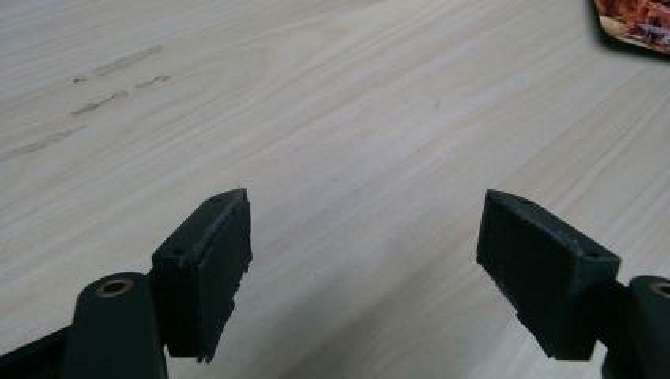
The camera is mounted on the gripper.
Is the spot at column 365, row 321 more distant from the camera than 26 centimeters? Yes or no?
no

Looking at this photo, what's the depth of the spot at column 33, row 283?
I'd say 13.1 centimeters.

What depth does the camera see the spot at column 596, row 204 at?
Approximately 16.4 centimeters.

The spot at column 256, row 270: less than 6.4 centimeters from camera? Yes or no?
no

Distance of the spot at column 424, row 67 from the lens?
It's roughly 20.7 centimeters from the lens.

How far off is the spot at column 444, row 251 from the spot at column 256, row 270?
Close to 8.0 centimeters.

